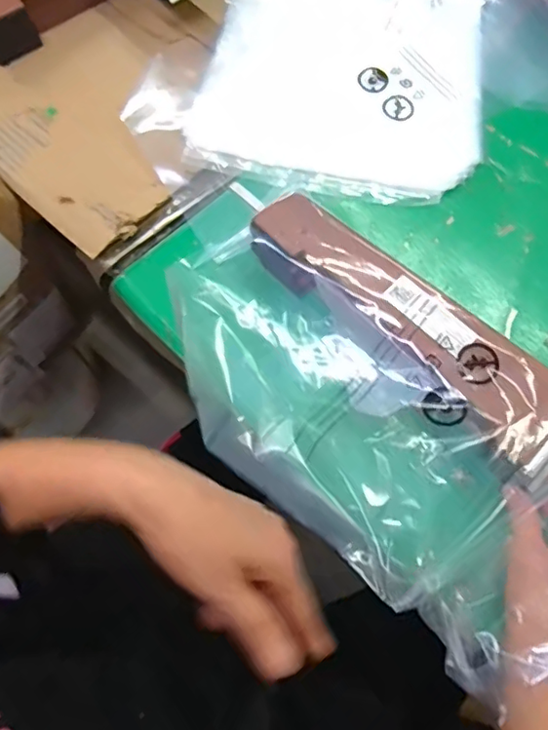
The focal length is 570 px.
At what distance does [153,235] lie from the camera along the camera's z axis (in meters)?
0.534

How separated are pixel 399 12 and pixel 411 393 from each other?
1.468 ft

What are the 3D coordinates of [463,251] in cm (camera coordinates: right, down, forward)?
(18.2, -10.8, 52.6)

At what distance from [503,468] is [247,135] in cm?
39.2

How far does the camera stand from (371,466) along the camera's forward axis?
16.37 inches

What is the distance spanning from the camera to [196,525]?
31.7cm

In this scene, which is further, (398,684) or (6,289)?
(6,289)

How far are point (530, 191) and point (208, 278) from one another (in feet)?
1.089

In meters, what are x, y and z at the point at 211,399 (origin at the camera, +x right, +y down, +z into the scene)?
(-0.048, 0.026, 0.447)

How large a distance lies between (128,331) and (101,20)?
0.592 meters

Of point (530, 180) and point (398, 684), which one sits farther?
point (530, 180)

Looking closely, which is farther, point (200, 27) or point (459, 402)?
point (200, 27)

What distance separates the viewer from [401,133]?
0.564 meters

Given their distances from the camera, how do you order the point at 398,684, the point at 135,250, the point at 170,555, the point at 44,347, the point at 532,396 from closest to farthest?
the point at 170,555, the point at 532,396, the point at 398,684, the point at 135,250, the point at 44,347

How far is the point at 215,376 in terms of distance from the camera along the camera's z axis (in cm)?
46.0

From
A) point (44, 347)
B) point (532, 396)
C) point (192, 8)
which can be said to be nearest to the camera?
point (532, 396)

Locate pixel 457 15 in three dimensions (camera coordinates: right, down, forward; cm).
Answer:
(20.8, -39.6, 60.3)

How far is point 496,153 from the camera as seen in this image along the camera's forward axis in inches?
21.86

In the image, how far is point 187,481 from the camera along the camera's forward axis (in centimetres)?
32.9

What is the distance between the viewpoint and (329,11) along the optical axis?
0.592 m

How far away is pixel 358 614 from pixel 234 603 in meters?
0.244

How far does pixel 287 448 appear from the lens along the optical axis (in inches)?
17.05

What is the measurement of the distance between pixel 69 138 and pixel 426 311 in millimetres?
387
